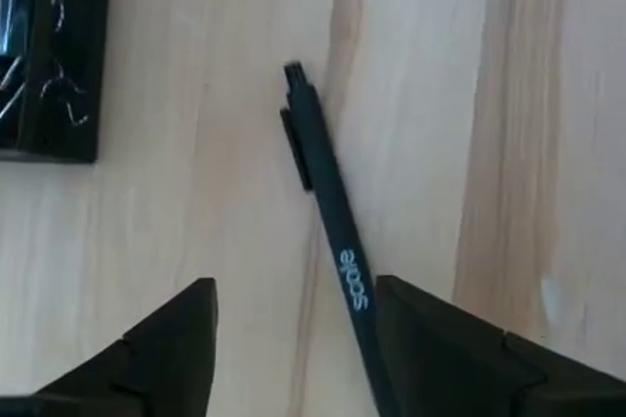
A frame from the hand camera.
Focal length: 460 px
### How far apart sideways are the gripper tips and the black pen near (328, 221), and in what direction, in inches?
Estimate: 0.6in right.

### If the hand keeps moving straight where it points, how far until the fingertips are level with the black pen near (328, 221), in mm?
Something like 43mm.

